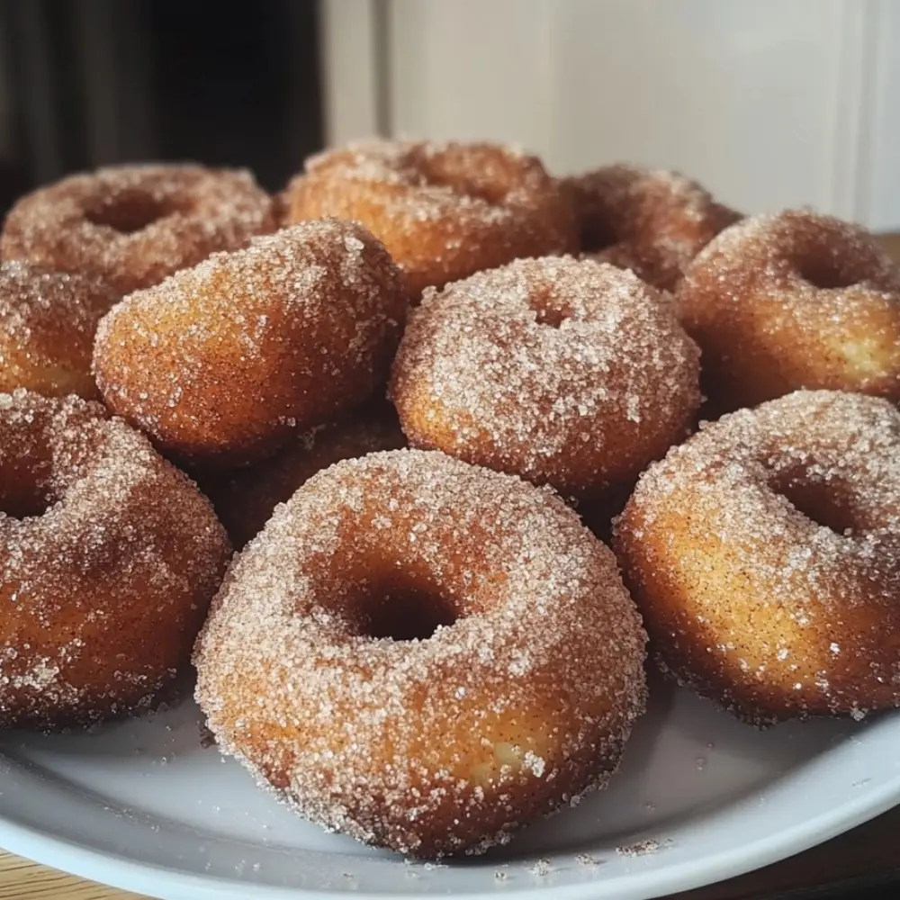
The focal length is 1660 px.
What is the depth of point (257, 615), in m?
0.28
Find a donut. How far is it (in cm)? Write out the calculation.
Location: (425, 655)
Endpoints: (202, 634), (641, 673)
Span in the image = sqrt((641 - 202)^2 + (673 - 634)^2) = 441 px
Real span ≈ 7.4 cm
Depth = focal length * real span / span in the image = 1660 * 7.4 / 441 = 27.9 cm
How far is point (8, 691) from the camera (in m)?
0.29
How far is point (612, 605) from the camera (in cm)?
28.8
